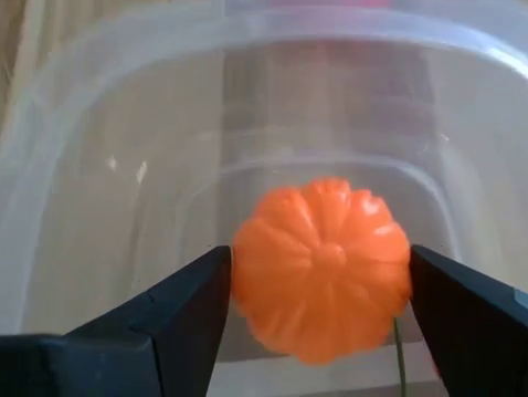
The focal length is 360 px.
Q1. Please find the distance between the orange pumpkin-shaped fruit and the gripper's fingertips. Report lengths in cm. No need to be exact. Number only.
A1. 2

